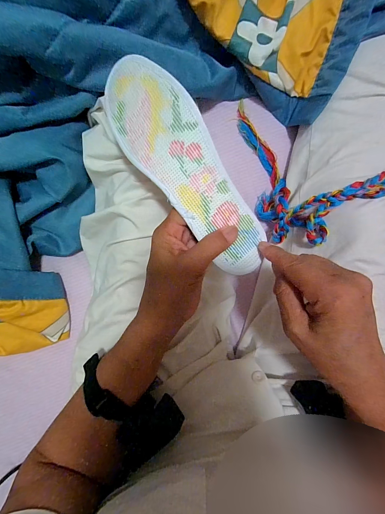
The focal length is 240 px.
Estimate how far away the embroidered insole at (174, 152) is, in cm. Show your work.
Edge pixels: (121, 58), (239, 275)
Actual span ≈ 23.5 cm
Apparent span = √((239 - 121)² + (275 - 58)²) = 247 px
Depth = focal length × actual span / apparent span = 240 × 23.5 / 247 = 22.8 cm
